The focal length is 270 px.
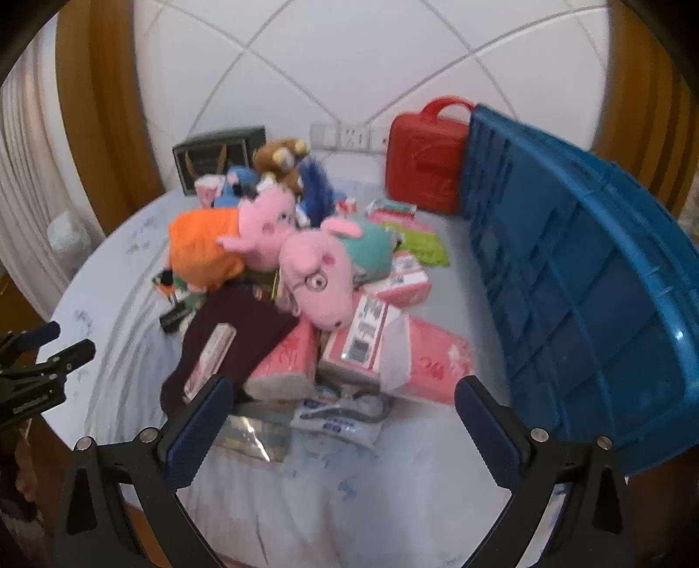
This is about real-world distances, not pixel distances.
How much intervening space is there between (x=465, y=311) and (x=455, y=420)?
19.1cm

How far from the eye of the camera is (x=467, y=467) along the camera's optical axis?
0.263 metres

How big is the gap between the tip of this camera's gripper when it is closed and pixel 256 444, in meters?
0.176

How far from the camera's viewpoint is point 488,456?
0.072 m

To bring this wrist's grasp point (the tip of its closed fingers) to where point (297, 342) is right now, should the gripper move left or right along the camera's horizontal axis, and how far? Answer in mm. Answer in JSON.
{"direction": "left", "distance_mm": 52}

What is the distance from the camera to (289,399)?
296 millimetres

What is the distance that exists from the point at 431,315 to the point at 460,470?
0.244 m

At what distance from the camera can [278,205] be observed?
0.333m

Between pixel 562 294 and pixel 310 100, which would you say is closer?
pixel 562 294

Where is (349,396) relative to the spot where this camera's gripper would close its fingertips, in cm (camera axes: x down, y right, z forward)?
(7.5, 0.5, 16.6)

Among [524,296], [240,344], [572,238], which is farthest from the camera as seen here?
[240,344]

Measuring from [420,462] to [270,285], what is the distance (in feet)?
1.123

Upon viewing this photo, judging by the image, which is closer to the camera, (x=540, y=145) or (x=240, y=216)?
(x=540, y=145)

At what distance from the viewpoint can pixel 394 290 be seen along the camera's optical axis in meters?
0.390

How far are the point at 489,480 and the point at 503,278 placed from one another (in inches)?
10.15

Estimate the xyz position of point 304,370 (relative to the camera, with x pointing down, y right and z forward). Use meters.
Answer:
(0.074, -0.041, 0.270)

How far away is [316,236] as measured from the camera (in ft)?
1.047

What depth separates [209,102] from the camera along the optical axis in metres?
0.585

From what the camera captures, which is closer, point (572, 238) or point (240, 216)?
point (572, 238)

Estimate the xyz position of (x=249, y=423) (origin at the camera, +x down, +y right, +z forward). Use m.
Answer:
(0.126, -0.096, 0.242)

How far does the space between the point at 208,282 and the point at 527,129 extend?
0.476 meters

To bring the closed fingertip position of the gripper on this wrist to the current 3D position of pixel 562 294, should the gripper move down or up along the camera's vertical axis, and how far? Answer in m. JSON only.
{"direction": "up", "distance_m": 0.040}

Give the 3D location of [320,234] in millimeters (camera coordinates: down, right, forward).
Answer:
(-79, -30, 324)

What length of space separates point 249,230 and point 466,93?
2.092 ft

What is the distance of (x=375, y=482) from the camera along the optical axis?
0.848ft

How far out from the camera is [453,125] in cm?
46.5

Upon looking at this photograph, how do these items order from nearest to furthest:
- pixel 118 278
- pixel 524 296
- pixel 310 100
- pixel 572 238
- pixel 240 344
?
pixel 572 238, pixel 524 296, pixel 240 344, pixel 118 278, pixel 310 100
